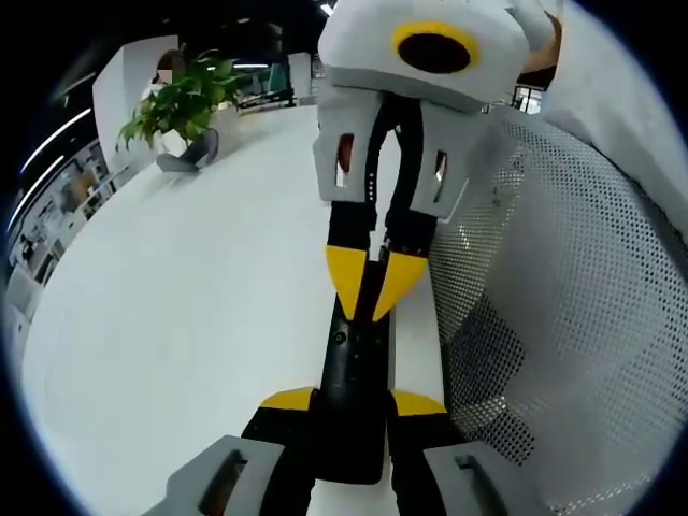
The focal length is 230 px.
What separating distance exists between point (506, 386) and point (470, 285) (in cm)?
9.8

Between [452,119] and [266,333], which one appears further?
[266,333]

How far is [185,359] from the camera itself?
132mm

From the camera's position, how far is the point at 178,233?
0.774 ft

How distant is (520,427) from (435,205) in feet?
0.54

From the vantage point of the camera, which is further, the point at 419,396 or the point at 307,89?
the point at 307,89

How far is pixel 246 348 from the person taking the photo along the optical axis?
14.3 centimetres

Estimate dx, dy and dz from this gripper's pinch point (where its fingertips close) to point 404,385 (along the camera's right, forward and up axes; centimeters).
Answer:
(3.2, 0.4, -1.7)

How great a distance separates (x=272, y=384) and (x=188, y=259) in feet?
0.58

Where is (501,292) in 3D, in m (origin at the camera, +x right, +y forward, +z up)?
(0.123, 0.166, -0.013)

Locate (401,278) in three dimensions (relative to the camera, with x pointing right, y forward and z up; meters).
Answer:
(0.025, 0.124, -0.001)

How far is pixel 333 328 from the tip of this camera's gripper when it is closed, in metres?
0.03

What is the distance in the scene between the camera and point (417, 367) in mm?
136

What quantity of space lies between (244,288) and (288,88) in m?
1.70

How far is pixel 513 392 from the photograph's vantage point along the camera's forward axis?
125mm

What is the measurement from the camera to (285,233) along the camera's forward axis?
0.740 feet

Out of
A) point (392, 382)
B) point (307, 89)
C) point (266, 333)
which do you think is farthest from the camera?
point (307, 89)

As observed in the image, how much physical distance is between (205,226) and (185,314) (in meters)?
0.14

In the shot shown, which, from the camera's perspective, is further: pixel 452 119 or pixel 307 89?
pixel 307 89

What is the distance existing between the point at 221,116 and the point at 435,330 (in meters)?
0.63

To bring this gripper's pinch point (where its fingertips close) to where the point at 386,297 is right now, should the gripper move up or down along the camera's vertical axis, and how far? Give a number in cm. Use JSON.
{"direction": "up", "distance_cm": 3.9}

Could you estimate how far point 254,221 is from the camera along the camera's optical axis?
0.790 ft

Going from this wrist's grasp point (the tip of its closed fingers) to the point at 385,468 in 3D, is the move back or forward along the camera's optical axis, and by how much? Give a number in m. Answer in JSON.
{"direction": "back", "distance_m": 0.040}

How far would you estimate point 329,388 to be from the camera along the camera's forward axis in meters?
0.12

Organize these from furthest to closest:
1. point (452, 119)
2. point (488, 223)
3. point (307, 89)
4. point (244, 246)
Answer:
point (307, 89) > point (244, 246) > point (488, 223) > point (452, 119)

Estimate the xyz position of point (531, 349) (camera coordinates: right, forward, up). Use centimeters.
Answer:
(13.2, 12.9, -5.5)

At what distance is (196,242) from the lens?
0.22m
